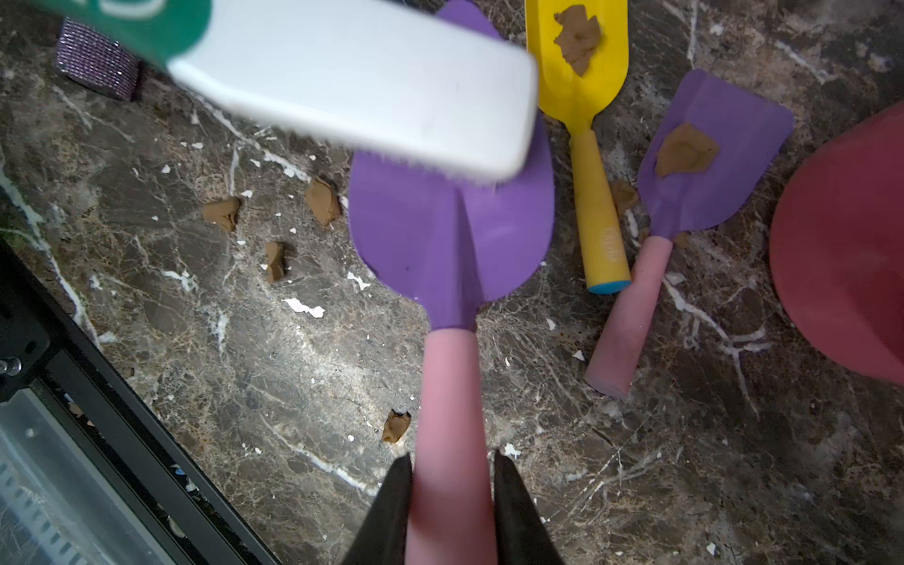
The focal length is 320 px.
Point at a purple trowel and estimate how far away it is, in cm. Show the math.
Location: (689, 201)
Edges: (595, 388), (744, 90)
Span in the image = √((744 - 595)² + (388 - 90)²) = 333 px
Actual span ≈ 20.0 cm
Depth = focal length · actual span / span in the image = 320 · 20.0 / 333 = 19.2 cm
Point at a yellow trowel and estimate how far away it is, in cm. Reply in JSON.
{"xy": [576, 97], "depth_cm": 22.1}
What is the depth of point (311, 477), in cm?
23.3
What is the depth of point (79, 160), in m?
0.251
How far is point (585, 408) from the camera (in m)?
0.223
